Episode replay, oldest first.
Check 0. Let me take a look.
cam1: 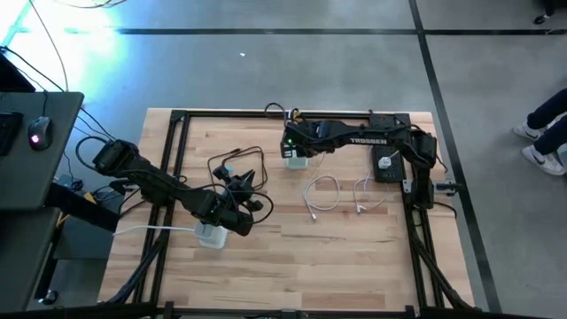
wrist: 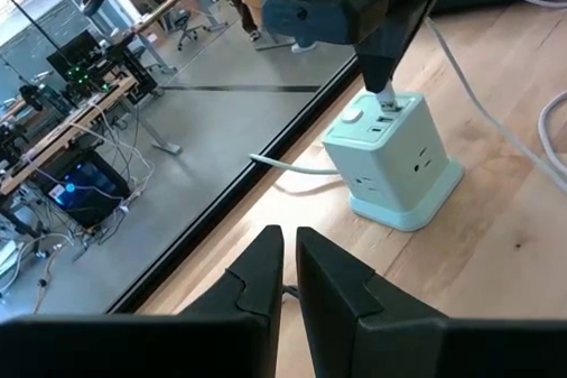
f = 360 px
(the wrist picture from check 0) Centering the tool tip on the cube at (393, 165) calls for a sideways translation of 0.09 metres right.
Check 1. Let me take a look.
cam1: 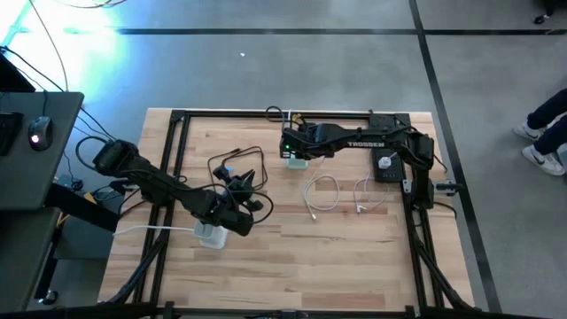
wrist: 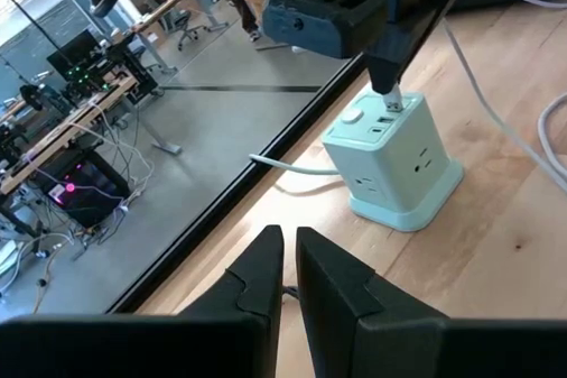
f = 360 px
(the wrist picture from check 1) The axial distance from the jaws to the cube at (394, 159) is 0.16 metres.
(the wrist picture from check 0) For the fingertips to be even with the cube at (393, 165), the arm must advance 0.16 metres.
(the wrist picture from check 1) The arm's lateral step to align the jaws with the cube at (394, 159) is 0.09 metres right.
